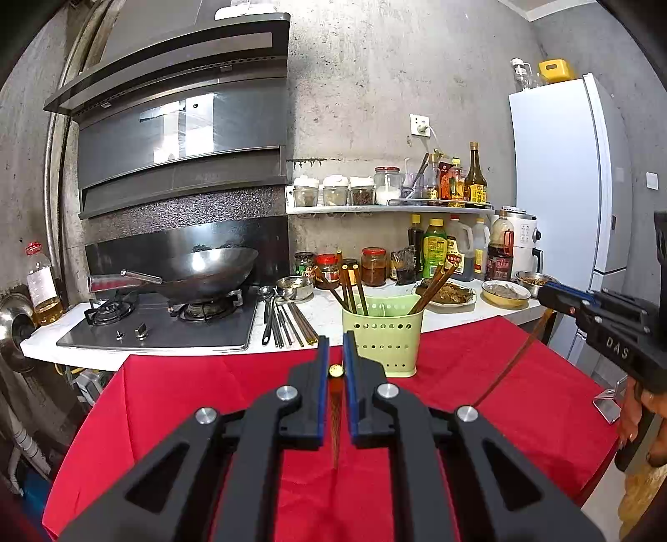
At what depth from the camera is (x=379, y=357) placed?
1.432 feet

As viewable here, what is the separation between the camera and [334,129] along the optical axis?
807 millimetres

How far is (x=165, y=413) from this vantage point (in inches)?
12.90

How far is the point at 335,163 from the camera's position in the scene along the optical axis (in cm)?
84.9

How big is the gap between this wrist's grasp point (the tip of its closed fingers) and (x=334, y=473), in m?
0.246

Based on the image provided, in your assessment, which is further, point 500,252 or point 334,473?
point 500,252

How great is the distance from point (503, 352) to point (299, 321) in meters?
0.516

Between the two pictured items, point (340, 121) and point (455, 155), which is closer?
point (340, 121)

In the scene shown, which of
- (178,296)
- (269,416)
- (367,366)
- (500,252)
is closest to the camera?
(269,416)

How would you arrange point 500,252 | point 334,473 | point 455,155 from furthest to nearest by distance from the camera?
1. point 455,155
2. point 500,252
3. point 334,473

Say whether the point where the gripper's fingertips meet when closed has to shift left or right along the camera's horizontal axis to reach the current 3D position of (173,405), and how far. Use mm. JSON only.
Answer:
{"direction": "left", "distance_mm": 280}

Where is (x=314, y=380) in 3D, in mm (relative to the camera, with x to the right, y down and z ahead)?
(-7, 35, 85)

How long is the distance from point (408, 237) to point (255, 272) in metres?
0.595

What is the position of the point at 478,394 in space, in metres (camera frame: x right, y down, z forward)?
(0.257, 0.200, 0.368)

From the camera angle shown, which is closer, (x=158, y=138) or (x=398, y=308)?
(x=398, y=308)

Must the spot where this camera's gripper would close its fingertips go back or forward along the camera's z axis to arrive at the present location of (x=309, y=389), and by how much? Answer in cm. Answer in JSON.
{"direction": "back", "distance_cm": 4.9}

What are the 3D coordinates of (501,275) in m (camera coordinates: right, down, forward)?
(0.640, -0.022, 0.825)

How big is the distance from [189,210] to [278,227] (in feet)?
1.120

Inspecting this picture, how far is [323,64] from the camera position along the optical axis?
27.95 inches

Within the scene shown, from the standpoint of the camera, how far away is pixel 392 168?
787mm

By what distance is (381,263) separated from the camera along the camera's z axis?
2.964ft

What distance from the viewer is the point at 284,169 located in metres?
0.787

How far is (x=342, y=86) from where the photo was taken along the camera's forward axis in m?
0.754

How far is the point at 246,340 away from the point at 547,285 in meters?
0.575

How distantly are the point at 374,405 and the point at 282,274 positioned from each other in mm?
885

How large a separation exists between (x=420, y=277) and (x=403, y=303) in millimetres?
548

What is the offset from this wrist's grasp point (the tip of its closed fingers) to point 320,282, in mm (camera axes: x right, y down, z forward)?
(-43, -30, 775)
